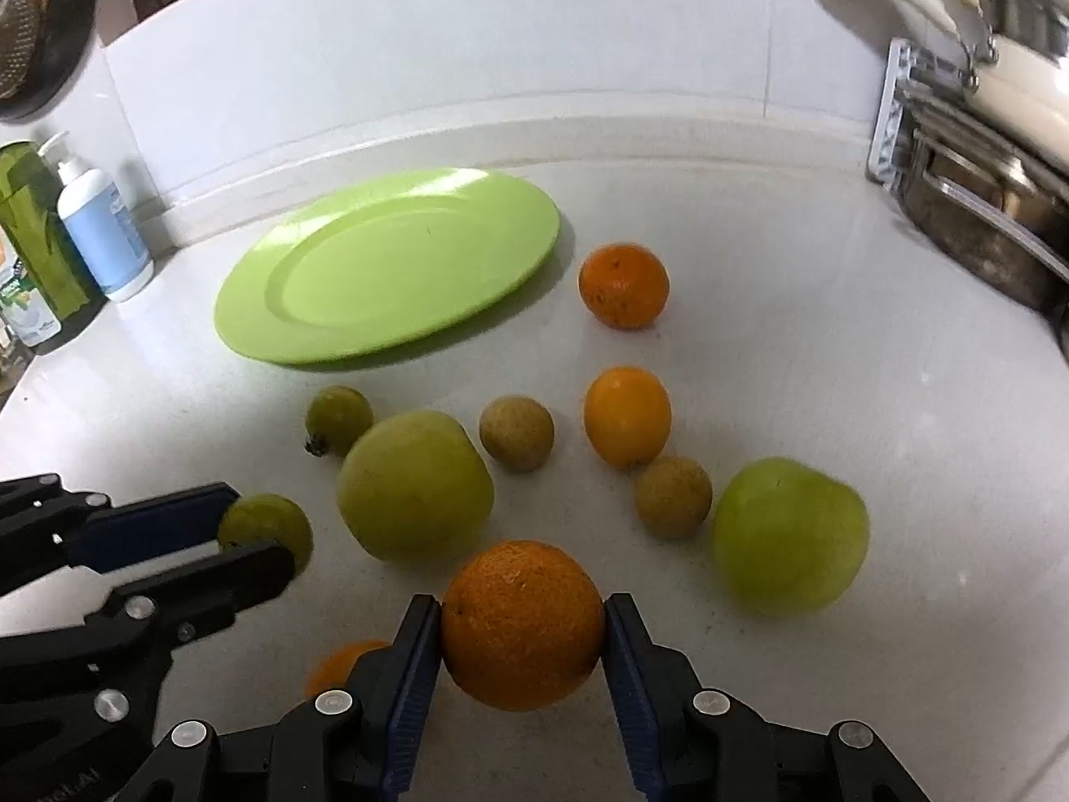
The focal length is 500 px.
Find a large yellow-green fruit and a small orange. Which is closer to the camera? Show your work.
Large yellow-green fruit: pixel (416, 490), depth ≈ 14.0 cm
Small orange: pixel (629, 414), depth ≈ 16.9 cm
Compare the depths: 14.0 < 16.9
Closer: large yellow-green fruit
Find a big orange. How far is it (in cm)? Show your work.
Pixel: (520, 612)
Edge pixels: (441, 625), (603, 625)
Apparent span = 603 − 441 = 162 px
Physical span ≈ 3.6 cm
Depth = focal length × physical span ÷ apparent span = 500 × 3.6 ÷ 162 = 11.1 cm
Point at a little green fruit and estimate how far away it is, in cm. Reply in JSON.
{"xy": [792, 531], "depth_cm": 12.3}
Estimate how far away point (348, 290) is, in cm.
27.1
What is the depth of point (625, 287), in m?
0.210
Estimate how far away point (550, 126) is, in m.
0.347
